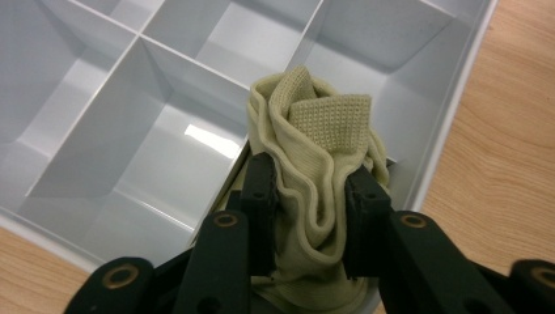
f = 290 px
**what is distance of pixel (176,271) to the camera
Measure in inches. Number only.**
2.5

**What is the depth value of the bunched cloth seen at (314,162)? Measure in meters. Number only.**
0.084

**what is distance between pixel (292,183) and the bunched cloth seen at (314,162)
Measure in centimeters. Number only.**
0.9

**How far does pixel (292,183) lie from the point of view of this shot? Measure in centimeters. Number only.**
8.3

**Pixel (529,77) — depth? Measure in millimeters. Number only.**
191

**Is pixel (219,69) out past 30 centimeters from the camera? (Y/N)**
N.

